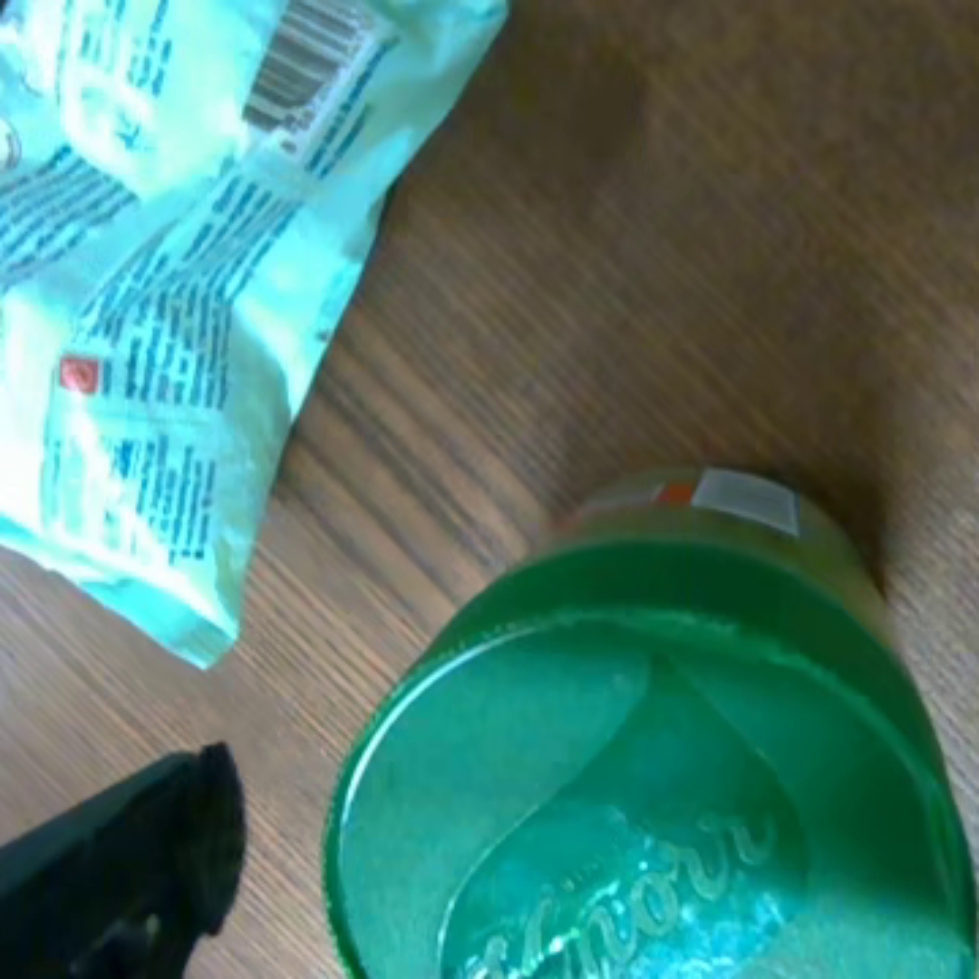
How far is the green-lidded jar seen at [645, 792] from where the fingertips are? 0.3in
